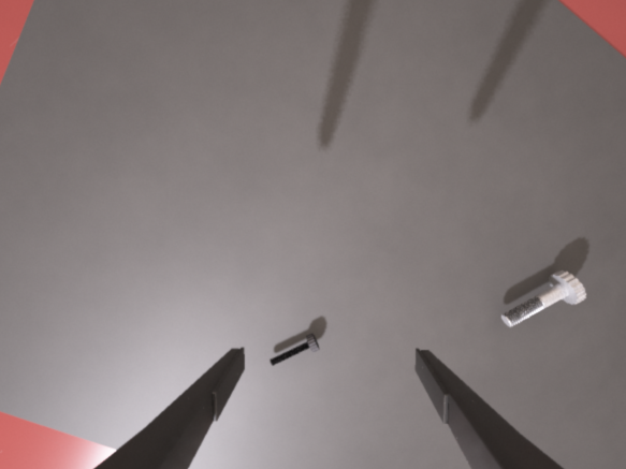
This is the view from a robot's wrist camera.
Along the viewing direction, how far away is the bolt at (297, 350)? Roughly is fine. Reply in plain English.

About 9 inches from the camera.

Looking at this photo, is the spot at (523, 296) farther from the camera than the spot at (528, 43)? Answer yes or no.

yes

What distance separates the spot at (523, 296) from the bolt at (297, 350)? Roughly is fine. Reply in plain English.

approx 7 inches

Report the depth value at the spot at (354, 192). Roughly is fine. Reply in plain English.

Maybe 8 inches.

